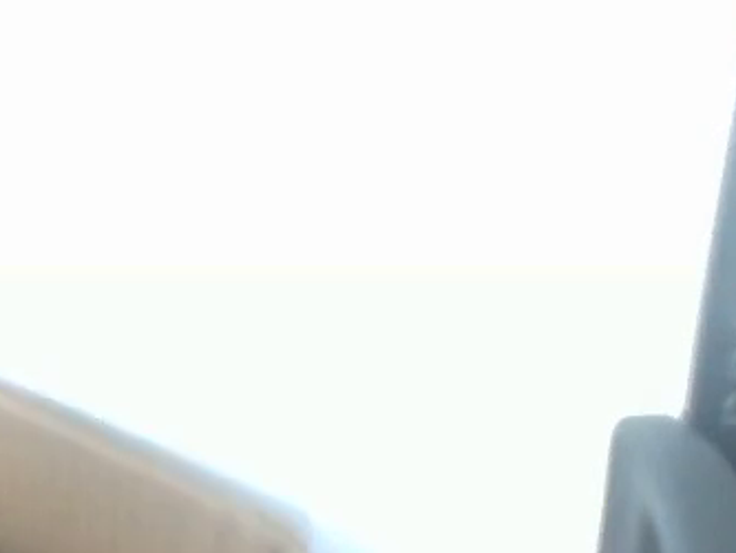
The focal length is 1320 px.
- Tell me if the spot at pixel column 706, row 505 is farther away than the spot at pixel column 38, row 531. Yes or no?
- No
- For this image, is the spot at pixel column 721, row 520 less than 5 centimeters away from the camera? Yes or no?
- No
- In three-dimensional space, how far apart are the spot at pixel column 36, row 458 and the spot at pixel column 38, row 531, in cm? Reply in plain English.
- In the real scene, the spot at pixel column 36, row 458 and the spot at pixel column 38, row 531 are separated by 2.8 centimeters, point to point.
- Depth of the spot at pixel column 36, row 458 from the viewer, in cm? Reply in plain English.
- Relative to the camera, the spot at pixel column 36, row 458 sits at a depth of 36.2 centimeters.
- How far is the spot at pixel column 233, row 525 from where the picture was taken, in cm? Reply in plain English.
- The spot at pixel column 233, row 525 lies at roughly 34.5 centimeters from the camera.
- I'm wondering how far the spot at pixel column 721, row 520 is from the spot at pixel column 233, row 525. Give it in cm. Reply in plain English.
- The actual distance between the spot at pixel column 233, row 525 and the spot at pixel column 721, row 520 is close to 26.0 centimeters.
